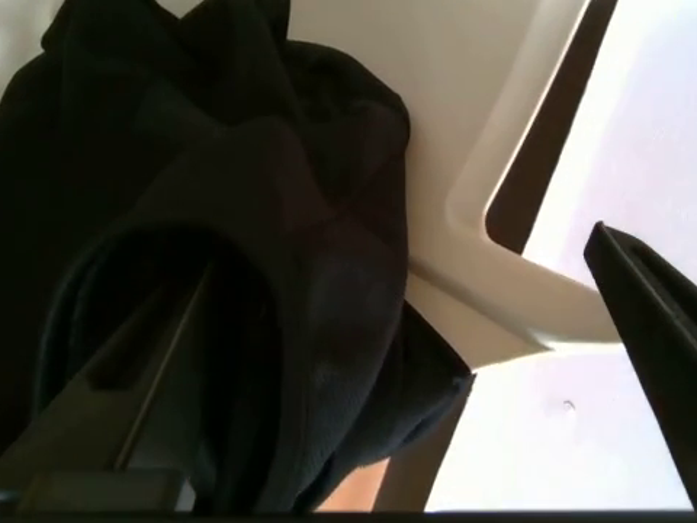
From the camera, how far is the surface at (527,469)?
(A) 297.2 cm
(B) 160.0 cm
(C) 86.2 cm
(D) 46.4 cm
D
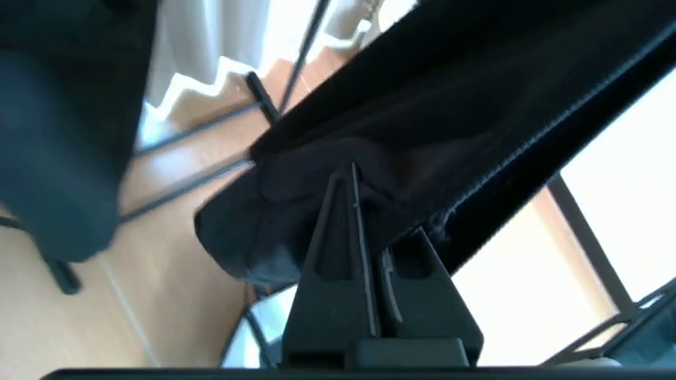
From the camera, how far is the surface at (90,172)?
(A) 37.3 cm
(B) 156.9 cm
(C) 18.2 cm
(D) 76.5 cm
A
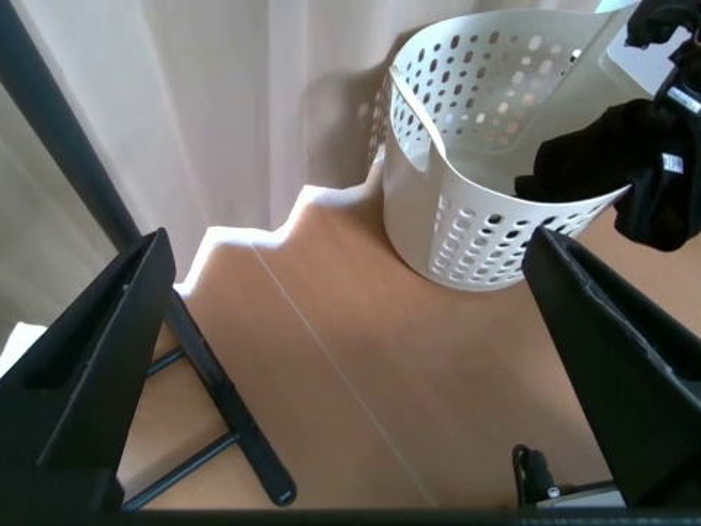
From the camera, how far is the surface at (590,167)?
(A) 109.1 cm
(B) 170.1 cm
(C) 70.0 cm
C
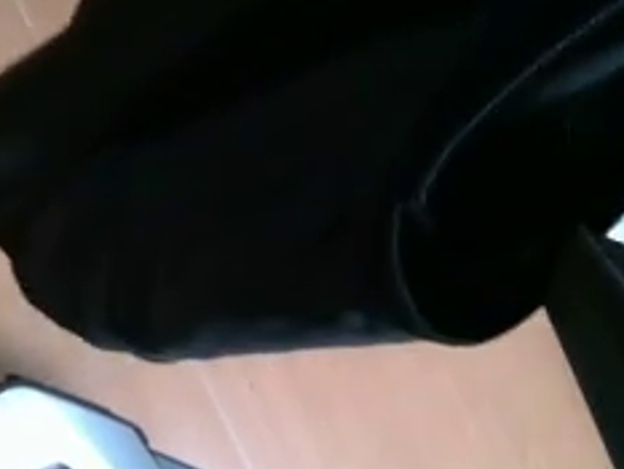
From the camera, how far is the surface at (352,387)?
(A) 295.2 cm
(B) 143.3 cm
B
